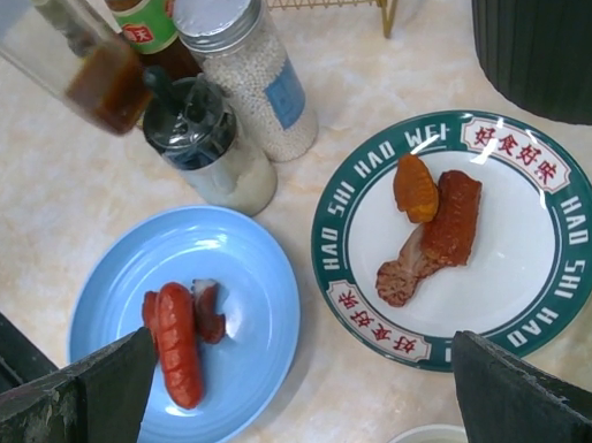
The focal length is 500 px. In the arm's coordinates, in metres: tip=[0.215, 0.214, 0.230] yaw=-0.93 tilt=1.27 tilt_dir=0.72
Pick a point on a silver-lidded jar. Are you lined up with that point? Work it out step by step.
Silver-lidded jar: at (224, 23)
Going straight down, the gripper lands at: (389, 419)
Gap right in the image ≈ -0.068 m
Gap up in the image ≈ 0.219 m
Image right, in the arm's axes = (cos(yaw), sin(yaw)) = (cos(-0.93), sin(-0.93)) = (0.598, -0.802)
Image up, in the arm's axes = (-sin(yaw), cos(yaw)) = (0.802, 0.598)
Move = gap right * image right + gap up * image up = -0.068 * (0.598, -0.802) + 0.219 * (0.802, 0.598) = (0.135, 0.185) m
New position = tip + move = (0.215, 0.214) + (0.135, 0.185) = (0.350, 0.399) m
Distance to move = sqrt(0.135^2 + 0.185^2) = 0.229 m
Lined up (within 0.02 m)? 0.229 >= 0.02, so no
